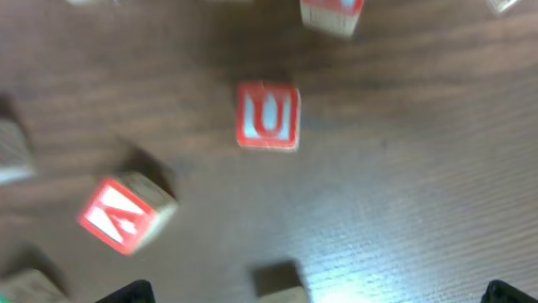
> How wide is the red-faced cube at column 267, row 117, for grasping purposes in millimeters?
31
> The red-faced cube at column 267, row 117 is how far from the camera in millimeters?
173
